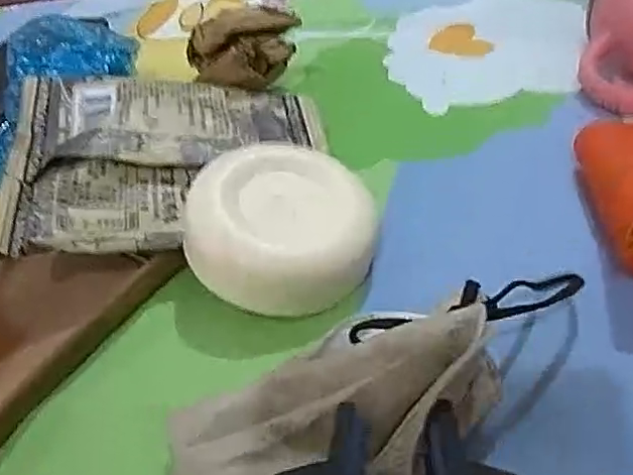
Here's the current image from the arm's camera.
In a mirrored, selfie-style preview of this shot, which way from the white round lid at (x=278, y=225) is the blue wrapper at (x=48, y=47): right or left?
=> right
Suppose a light puff of air blows the white round lid at (x=278, y=225) slightly toward the camera's left. Do the white round lid at (x=278, y=225) and the blue wrapper at (x=48, y=47) end up closer together or further apart?
=> closer together
